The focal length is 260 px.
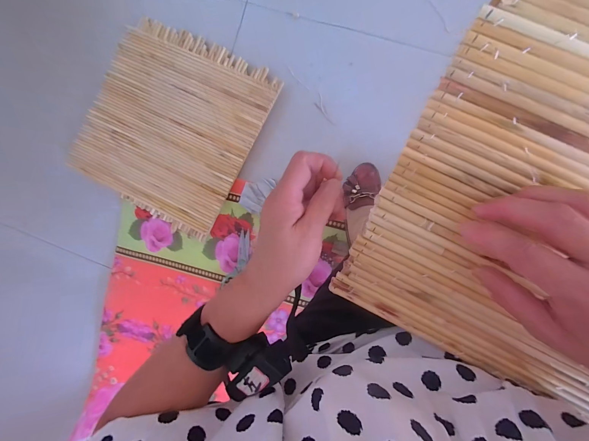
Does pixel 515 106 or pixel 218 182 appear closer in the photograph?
pixel 515 106

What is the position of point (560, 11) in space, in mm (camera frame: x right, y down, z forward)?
(160, -126, 157)

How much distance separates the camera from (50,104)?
1278 mm

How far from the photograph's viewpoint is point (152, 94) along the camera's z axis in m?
0.70

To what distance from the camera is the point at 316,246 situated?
21.6 cm

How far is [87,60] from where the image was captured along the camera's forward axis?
126.7cm

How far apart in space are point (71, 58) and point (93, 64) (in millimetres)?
93

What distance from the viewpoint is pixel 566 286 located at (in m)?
0.15

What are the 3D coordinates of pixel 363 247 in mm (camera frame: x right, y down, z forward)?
(63, 25, 241)

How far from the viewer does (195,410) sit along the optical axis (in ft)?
0.80

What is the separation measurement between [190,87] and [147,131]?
169 millimetres

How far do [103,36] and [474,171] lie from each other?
72.81 inches

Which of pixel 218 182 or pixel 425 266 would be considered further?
pixel 218 182

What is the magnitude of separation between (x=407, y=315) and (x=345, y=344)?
9.9 cm

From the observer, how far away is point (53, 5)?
4.078ft

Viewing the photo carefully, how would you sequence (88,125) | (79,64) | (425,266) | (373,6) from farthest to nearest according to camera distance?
1. (79,64)
2. (88,125)
3. (373,6)
4. (425,266)

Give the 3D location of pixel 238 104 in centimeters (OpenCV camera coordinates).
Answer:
(-14.0, -28.9, 65.5)

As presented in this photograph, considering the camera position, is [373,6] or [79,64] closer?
[373,6]

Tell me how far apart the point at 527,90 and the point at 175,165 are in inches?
27.87

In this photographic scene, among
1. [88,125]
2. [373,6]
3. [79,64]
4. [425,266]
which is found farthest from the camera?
[79,64]

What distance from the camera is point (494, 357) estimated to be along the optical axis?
9.59 inches

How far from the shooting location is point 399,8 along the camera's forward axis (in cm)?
61.0

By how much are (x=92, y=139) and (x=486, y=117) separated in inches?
35.22
